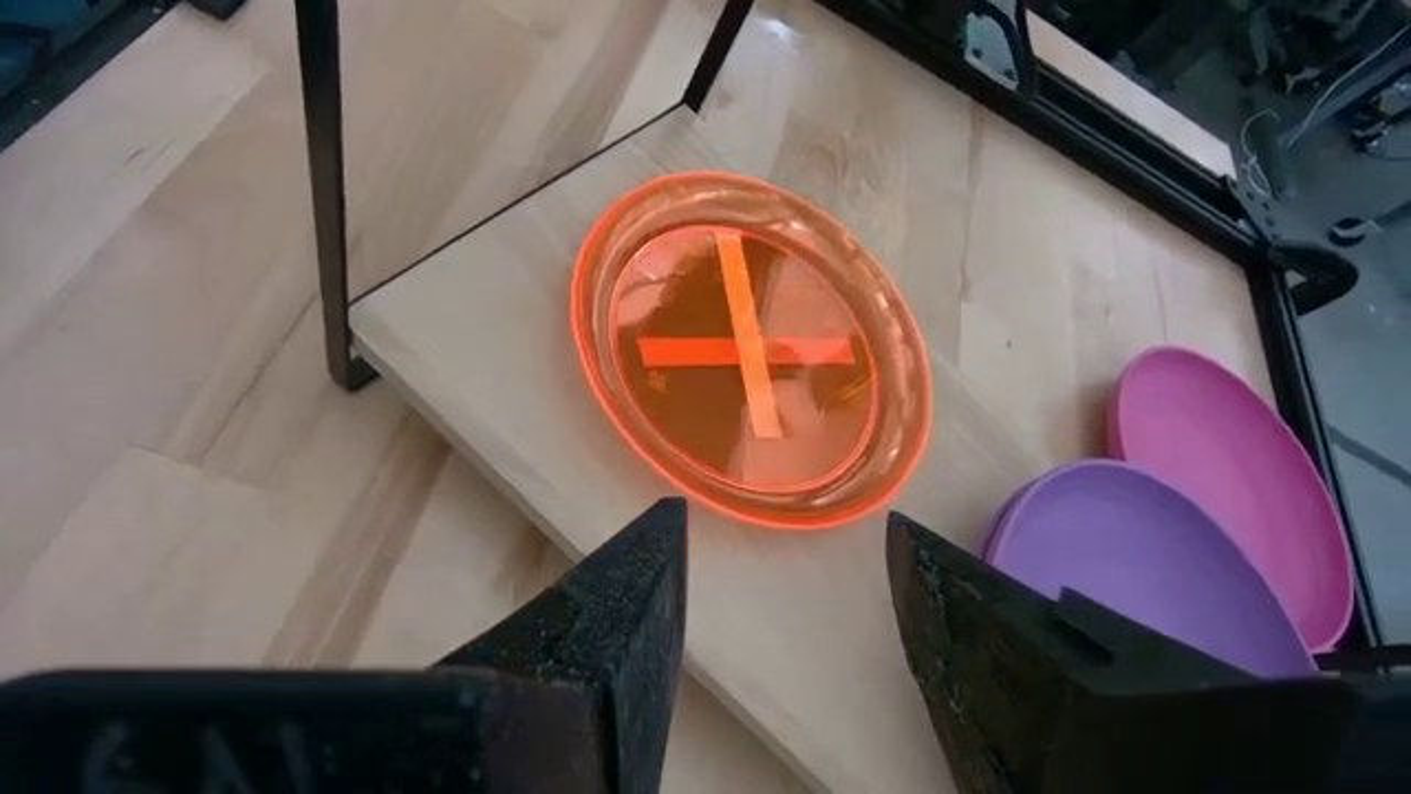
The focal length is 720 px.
I'd like the distance from the camera to the purple plate at (1105, 537). Round it. Tell me briefly. Around 12 inches.
I'd like to know the width of the translucent orange plate at (752, 349). Round it. Tell me briefly. Roughly 6 inches.
Estimate the camera's range to the translucent orange plate at (752, 349). Round it. Tell me briefly. Approximately 11 inches.
